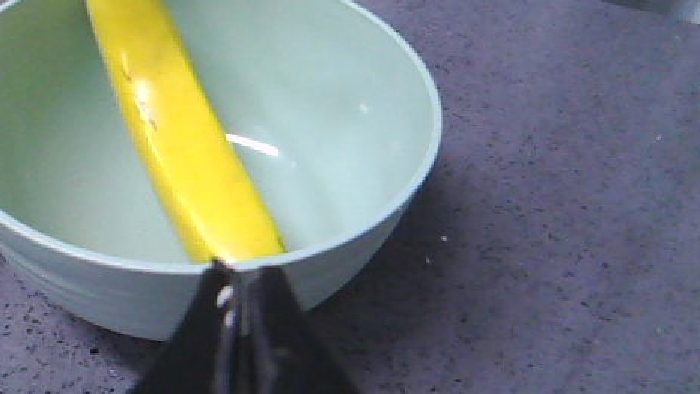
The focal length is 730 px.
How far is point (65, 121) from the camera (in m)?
0.349
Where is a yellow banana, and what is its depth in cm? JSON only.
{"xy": [210, 199], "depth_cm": 29.4}
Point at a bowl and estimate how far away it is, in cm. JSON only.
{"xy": [324, 98], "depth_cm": 36.7}
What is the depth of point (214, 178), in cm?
30.2
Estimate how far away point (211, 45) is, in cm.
38.4
